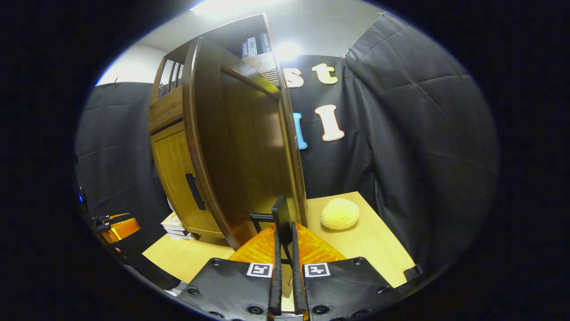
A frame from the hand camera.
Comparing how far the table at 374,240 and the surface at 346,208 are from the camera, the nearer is the table at 374,240.
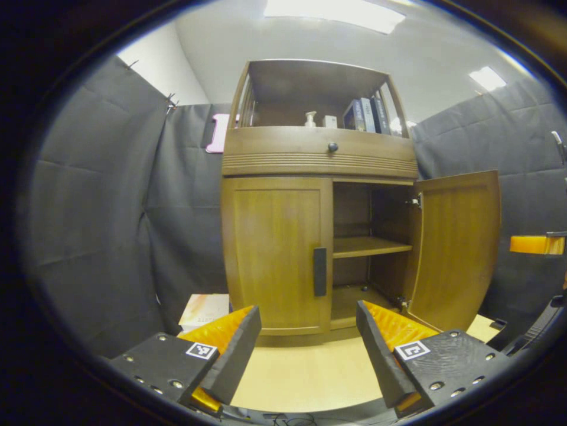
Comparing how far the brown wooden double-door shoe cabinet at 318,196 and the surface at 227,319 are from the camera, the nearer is the surface at 227,319.
